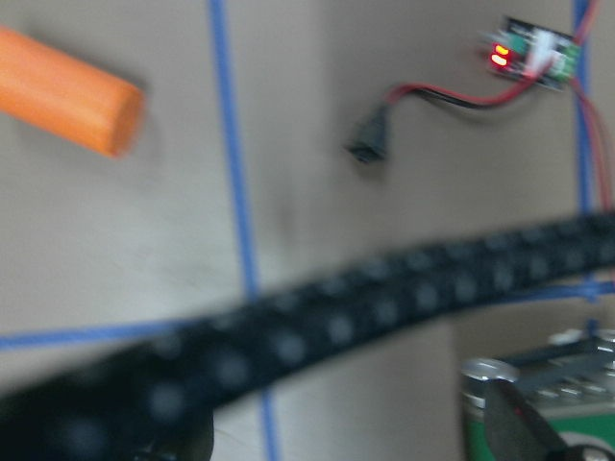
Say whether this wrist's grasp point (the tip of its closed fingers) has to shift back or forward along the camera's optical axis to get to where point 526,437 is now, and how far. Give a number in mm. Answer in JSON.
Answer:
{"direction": "back", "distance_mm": 45}

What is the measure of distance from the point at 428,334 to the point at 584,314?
4.52 inches

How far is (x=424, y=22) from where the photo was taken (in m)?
0.293

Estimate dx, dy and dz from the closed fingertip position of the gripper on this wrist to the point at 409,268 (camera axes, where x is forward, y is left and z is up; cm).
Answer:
(6.6, -3.8, 3.9)

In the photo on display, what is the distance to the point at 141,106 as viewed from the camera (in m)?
0.284

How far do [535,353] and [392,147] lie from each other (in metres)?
0.160

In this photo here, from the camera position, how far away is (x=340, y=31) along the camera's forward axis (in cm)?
29.1

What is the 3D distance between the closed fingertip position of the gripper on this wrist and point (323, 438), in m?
0.184

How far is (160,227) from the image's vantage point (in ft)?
0.981

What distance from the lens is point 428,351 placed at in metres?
0.315

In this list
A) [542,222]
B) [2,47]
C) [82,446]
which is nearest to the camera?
[82,446]

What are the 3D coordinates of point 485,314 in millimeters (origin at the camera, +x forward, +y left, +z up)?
(315, -124, -58)

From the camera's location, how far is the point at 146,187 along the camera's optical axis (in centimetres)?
29.6

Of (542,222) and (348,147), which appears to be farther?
(542,222)

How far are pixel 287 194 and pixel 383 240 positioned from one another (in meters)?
0.073

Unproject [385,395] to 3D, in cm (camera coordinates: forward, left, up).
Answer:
(31.8, -5.4, -11.6)

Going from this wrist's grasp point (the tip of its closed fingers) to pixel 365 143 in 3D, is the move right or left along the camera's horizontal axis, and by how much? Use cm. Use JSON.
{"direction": "right", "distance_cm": 2.2}

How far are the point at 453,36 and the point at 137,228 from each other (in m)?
0.245

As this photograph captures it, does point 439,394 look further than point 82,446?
Yes

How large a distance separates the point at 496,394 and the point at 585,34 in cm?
27.8

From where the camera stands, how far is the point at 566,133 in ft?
1.004

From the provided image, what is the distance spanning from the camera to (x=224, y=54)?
11.38 inches

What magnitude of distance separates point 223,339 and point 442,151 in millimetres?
202

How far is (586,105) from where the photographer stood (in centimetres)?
30.4

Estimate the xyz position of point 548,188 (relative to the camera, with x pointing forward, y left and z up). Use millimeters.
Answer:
(309, -165, 30)

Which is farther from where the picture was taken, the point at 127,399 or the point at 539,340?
the point at 539,340

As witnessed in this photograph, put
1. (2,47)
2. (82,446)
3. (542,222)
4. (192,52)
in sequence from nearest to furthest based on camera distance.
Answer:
(82,446)
(2,47)
(192,52)
(542,222)
